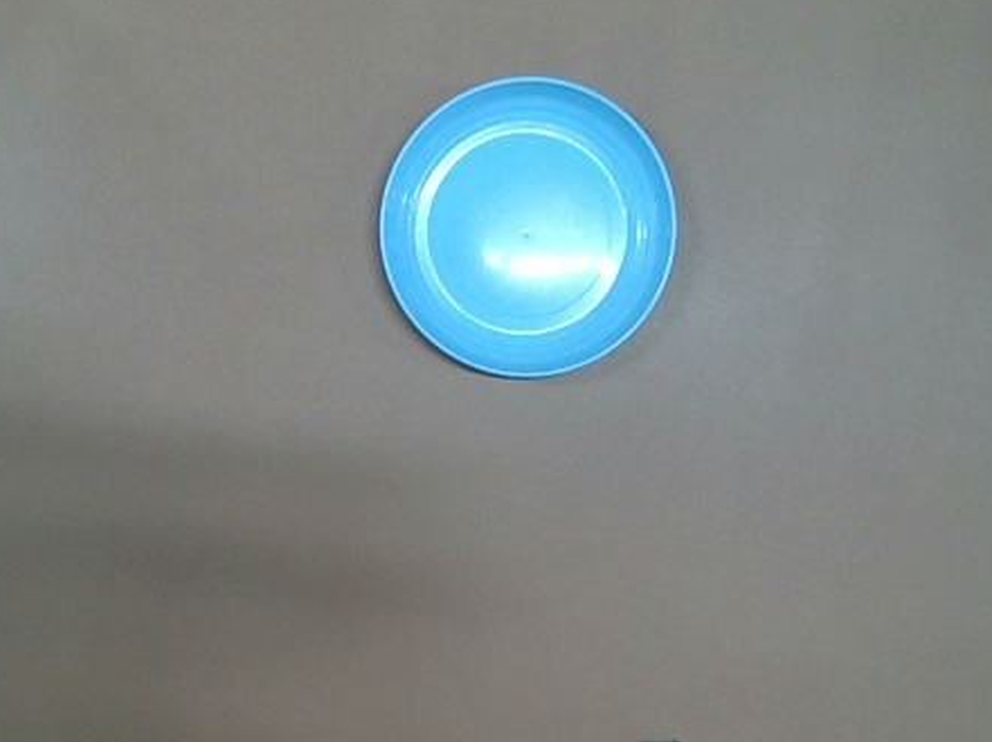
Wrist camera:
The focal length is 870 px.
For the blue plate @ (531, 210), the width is 19.7 centimeters.
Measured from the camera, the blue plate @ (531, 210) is 59.5 centimeters away.
